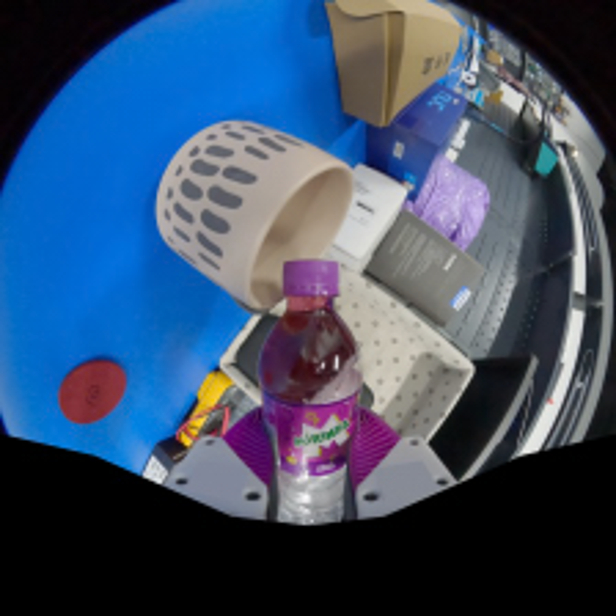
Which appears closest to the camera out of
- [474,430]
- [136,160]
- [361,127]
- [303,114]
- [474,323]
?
[136,160]

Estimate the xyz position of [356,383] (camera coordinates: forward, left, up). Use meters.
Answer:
(0.107, -0.022, -0.036)

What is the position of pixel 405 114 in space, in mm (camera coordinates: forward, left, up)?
(224, -132, 263)

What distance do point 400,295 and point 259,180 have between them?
14.78 inches

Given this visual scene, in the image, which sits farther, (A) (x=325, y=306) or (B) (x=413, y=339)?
(B) (x=413, y=339)

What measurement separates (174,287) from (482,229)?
0.847 metres

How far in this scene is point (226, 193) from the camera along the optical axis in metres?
0.087

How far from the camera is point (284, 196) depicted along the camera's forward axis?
0.082 m

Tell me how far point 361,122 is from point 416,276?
0.267 meters

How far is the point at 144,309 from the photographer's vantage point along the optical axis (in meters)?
0.161

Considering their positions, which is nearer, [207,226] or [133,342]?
[207,226]

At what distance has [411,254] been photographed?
1.252 feet

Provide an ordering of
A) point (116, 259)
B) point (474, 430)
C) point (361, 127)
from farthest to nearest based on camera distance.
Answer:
point (474, 430) → point (361, 127) → point (116, 259)

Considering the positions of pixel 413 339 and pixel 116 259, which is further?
pixel 413 339

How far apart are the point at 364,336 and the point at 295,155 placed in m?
0.362

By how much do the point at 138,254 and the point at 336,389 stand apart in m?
0.147

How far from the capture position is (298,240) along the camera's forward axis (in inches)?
6.70

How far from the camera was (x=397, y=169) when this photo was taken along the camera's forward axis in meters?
0.312

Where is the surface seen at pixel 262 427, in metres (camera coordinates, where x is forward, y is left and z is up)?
(0.115, 0.025, -0.064)

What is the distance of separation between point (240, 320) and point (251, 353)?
0.056 m

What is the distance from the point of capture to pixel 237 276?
3.94 inches

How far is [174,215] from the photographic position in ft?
0.332

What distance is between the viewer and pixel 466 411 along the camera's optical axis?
1.282ft
